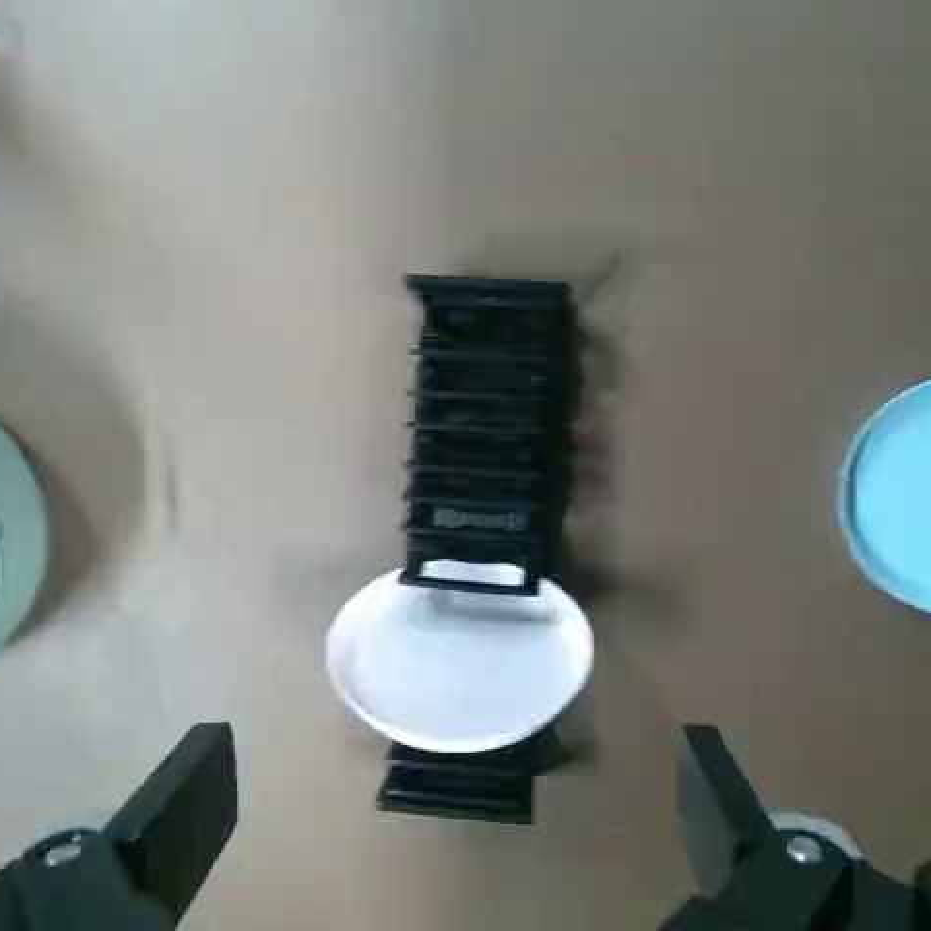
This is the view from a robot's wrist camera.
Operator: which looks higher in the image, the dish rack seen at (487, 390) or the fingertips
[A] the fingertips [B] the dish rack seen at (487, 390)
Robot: B
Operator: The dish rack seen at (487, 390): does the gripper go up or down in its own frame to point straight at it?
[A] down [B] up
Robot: B
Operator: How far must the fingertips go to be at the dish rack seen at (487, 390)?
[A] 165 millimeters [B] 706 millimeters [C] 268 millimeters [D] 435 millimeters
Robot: D
